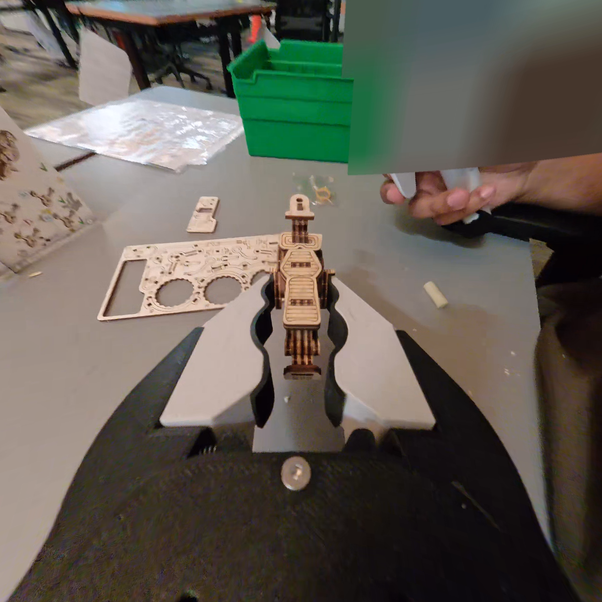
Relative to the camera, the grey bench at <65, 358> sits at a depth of 18.4 centimeters.
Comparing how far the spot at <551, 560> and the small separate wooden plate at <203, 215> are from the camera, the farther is the small separate wooden plate at <203, 215>.
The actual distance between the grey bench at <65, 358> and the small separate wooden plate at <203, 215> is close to 18.6 centimeters.
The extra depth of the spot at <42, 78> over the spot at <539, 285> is 269.2 centimeters.
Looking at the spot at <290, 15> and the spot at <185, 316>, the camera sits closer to the spot at <185, 316>.
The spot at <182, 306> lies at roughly 21.2 centimeters from the camera.
